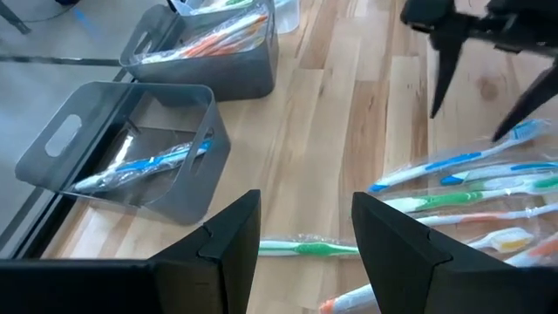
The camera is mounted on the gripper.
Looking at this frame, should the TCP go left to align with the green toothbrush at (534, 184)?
no
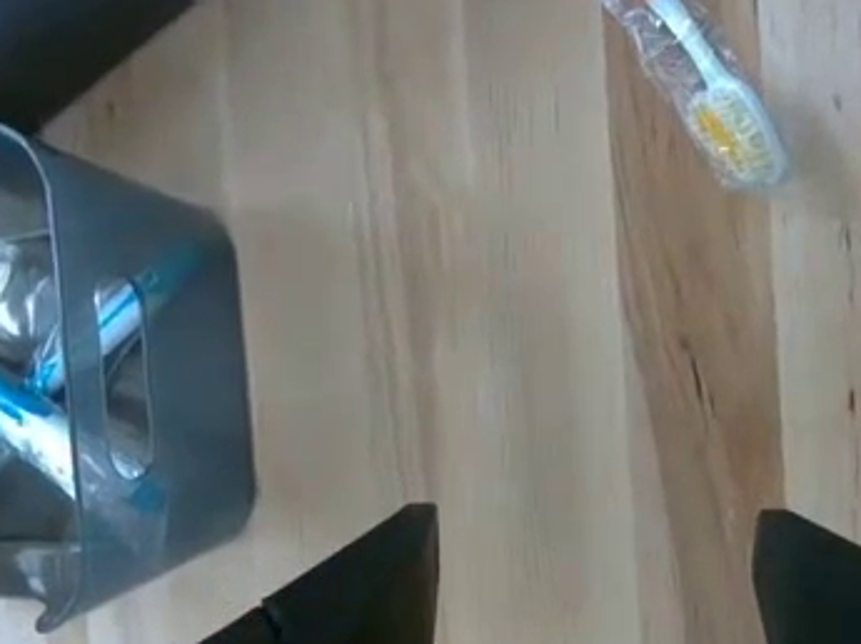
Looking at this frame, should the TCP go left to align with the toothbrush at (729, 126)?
no
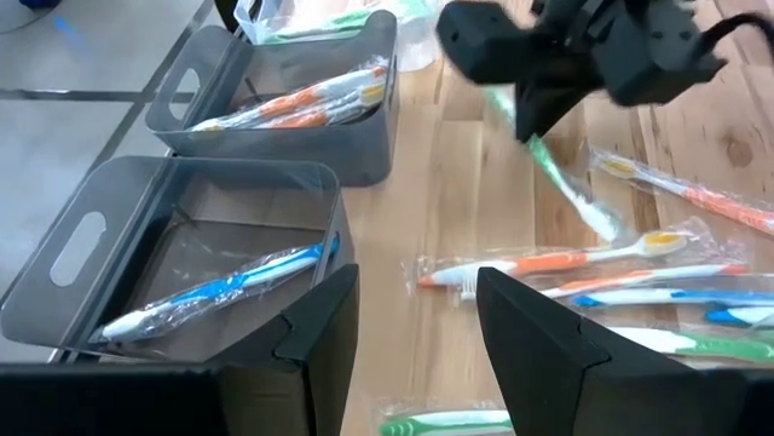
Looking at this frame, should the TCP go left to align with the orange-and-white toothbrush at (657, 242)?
no
